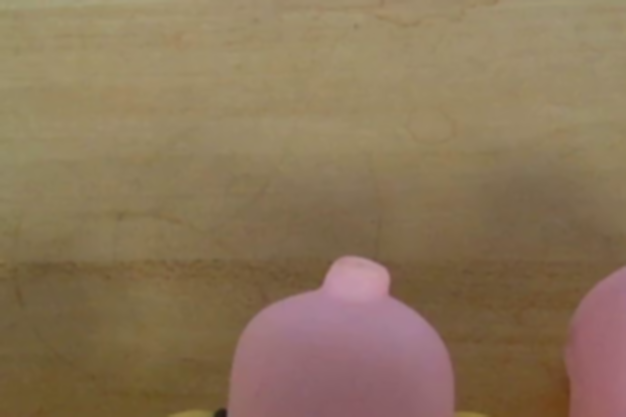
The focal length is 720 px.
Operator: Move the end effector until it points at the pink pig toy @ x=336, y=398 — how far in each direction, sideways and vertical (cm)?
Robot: 0.1 right, 1.7 up
